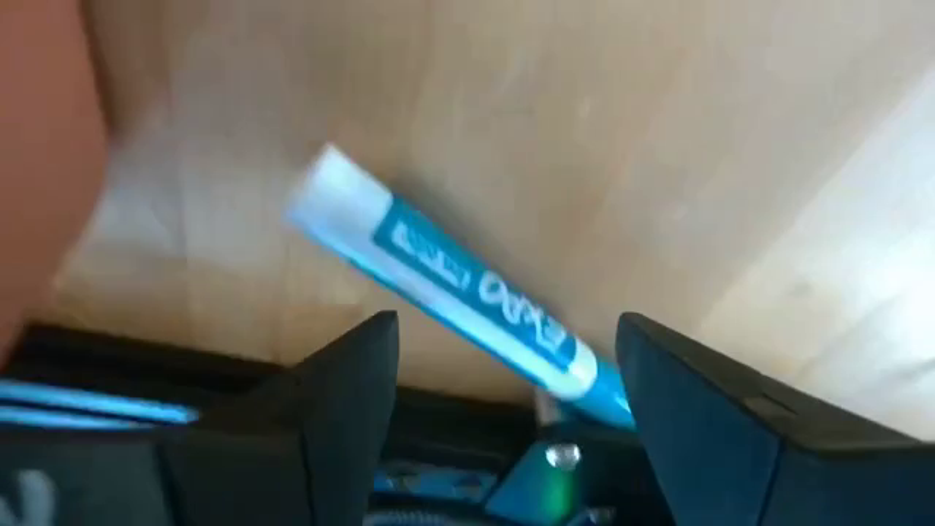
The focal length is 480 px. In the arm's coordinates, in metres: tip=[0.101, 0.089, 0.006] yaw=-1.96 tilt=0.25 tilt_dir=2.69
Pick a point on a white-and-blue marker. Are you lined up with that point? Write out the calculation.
White-and-blue marker: at (444, 292)
Where the gripper would land: (509, 318)
Offset right in the image ≈ -0.016 m
Offset up in the image ≈ 0.010 m
Image right, in the arm's axes = (cos(yaw), sin(yaw)) = (cos(-1.96), sin(-1.96)) = (-0.379, -0.925)
Image up, in the arm's axes = (-sin(yaw), cos(yaw)) = (0.925, -0.379)
Move = offset right × image right + offset up × image up = -0.016 × (-0.379, -0.925) + 0.010 × (0.925, -0.379) = (0.015, 0.011) m
Goal = tip + move = (0.101, 0.089) + (0.015, 0.011) = (0.116, 0.100) m
Length of the move = √(0.015² + 0.011²) = 0.019 m
Lined up (within 0.02 m)? 0.019 < 0.02, so yes
